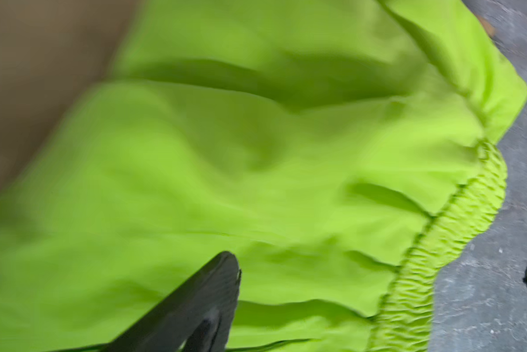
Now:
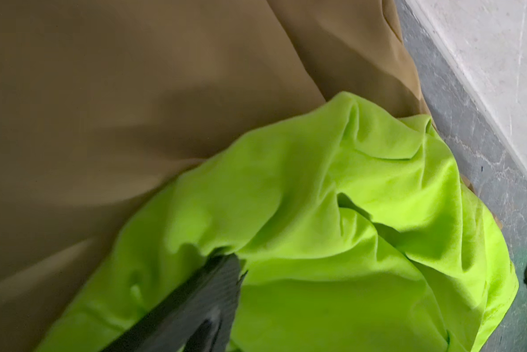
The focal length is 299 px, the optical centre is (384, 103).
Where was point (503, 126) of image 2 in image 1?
out of view
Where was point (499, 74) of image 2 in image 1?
out of view
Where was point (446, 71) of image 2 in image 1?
out of view
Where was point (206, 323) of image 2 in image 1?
on the gripper
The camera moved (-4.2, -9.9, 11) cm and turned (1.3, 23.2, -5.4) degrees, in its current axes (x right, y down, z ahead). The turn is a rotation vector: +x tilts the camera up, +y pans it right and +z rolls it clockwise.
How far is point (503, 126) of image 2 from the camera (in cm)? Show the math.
Same point in image 1: out of view, so can't triangulate
Depth ≈ 32.1 cm
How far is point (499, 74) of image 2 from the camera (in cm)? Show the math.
Same point in image 1: out of view, so can't triangulate
Depth ≈ 25.0 cm
